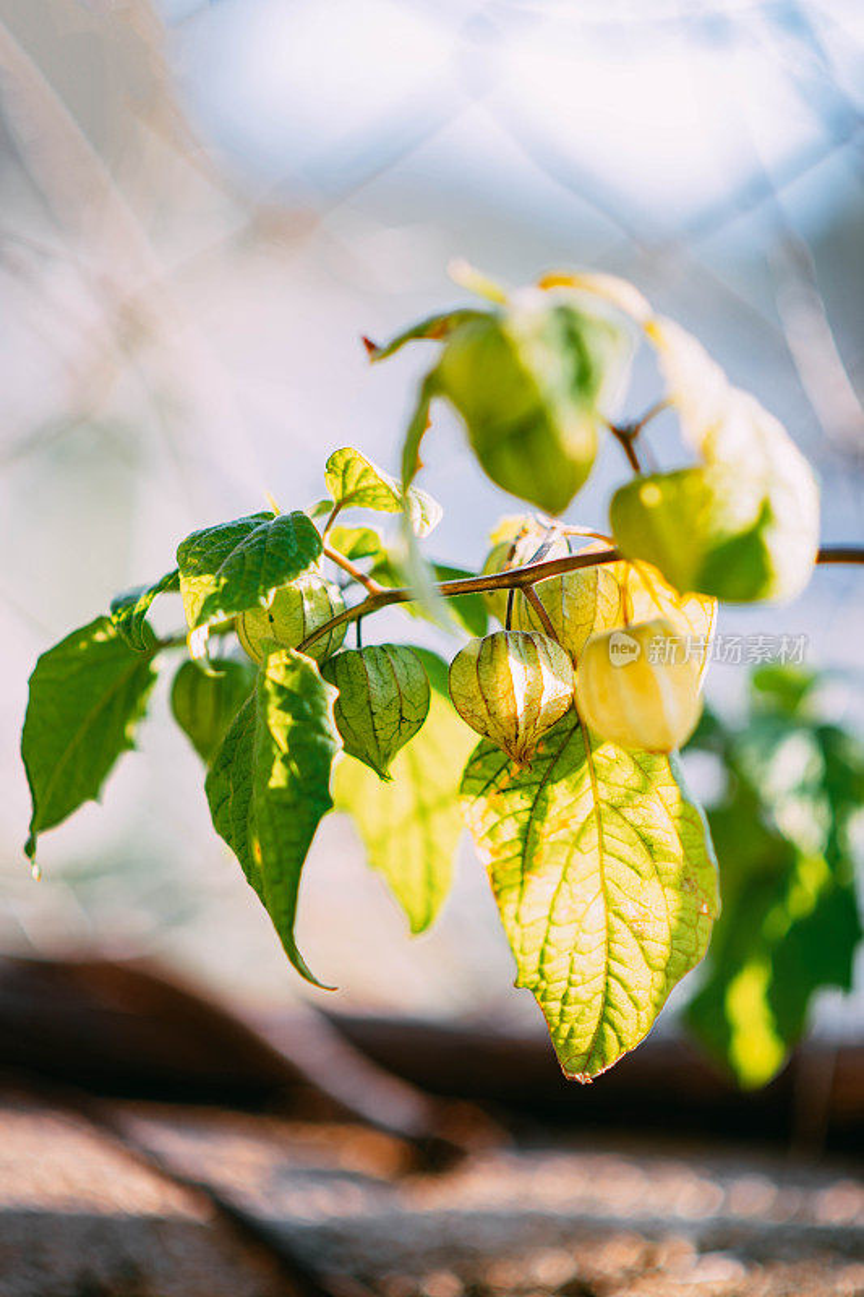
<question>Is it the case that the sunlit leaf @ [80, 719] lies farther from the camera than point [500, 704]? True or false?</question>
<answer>True</answer>
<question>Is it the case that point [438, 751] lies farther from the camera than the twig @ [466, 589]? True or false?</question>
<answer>True</answer>
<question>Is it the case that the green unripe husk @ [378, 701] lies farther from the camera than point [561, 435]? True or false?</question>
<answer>True</answer>
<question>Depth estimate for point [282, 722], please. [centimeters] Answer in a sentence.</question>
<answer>Point [282, 722] appears at a camera distance of 25.4 centimeters.</answer>
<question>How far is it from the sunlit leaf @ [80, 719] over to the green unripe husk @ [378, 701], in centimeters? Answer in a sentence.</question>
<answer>The distance separating the sunlit leaf @ [80, 719] and the green unripe husk @ [378, 701] is roughly 8.0 centimeters.</answer>
